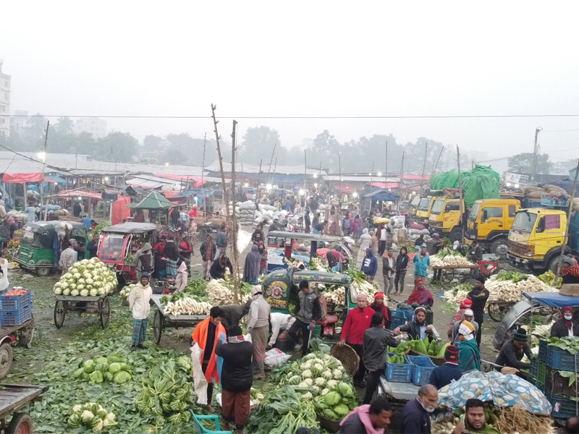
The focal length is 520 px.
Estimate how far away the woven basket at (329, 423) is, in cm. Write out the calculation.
Edges: (317, 419), (339, 426)
Real size: about 30.7 cm
Size in the image = sqrt((339 - 317)^2 + (426 - 419)^2) = 23 px
Depth = focal length * real size / size in the image = 520 * 30.7 / 23 = 694.1 cm
